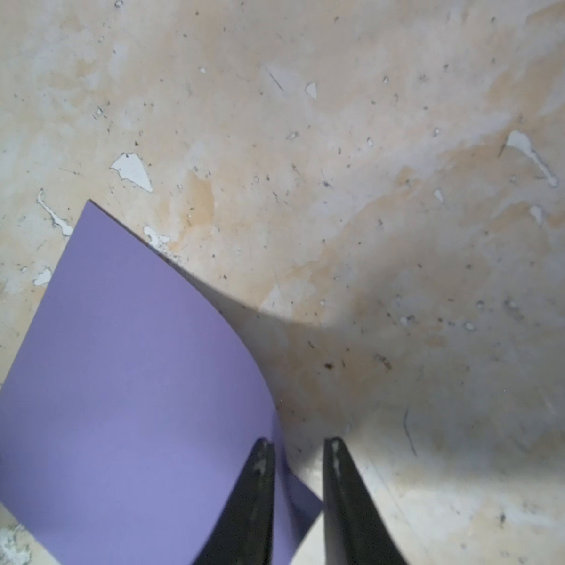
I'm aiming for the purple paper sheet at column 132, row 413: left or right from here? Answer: Left.
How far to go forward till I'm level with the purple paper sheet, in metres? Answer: Around 0.035 m.
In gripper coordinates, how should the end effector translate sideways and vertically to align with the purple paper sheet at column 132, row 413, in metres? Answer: 0.069 m to the left, 0.024 m down.
